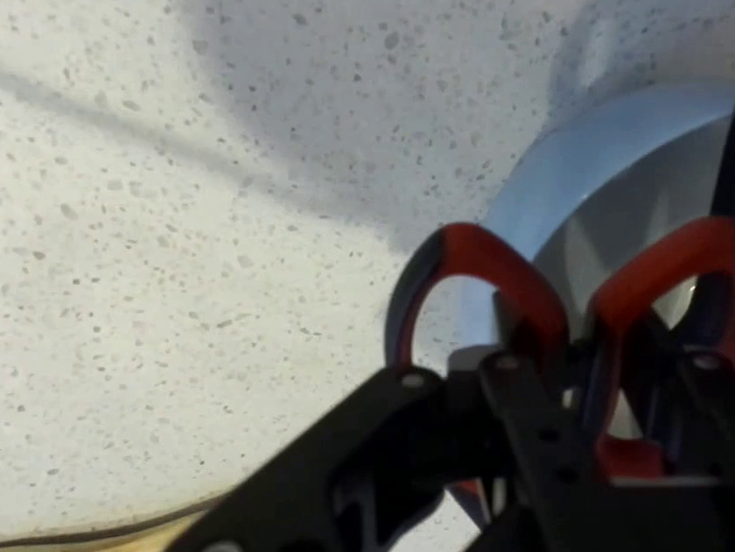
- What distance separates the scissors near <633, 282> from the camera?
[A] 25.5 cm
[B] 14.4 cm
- [B] 14.4 cm
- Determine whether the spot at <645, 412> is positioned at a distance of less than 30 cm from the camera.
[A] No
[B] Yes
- [B] Yes
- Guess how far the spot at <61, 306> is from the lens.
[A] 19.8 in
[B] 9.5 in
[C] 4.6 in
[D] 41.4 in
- [B] 9.5 in
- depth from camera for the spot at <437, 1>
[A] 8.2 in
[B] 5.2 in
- [A] 8.2 in
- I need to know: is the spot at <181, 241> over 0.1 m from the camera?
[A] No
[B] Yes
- [B] Yes
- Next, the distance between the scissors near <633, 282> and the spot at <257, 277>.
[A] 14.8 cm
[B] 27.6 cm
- [A] 14.8 cm
